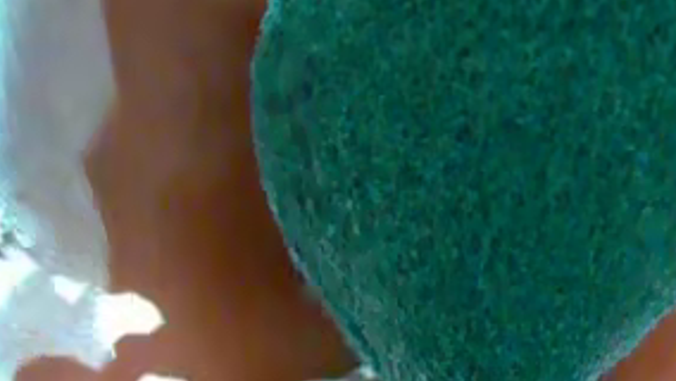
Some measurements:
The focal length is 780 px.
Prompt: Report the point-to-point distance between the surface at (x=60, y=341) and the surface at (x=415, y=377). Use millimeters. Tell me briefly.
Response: Close to 59 millimetres.

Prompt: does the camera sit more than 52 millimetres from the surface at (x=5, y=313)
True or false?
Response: True.

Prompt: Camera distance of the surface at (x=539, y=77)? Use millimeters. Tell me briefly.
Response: Estimated at 70 millimetres.

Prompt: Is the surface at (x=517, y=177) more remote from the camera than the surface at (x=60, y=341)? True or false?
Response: False.

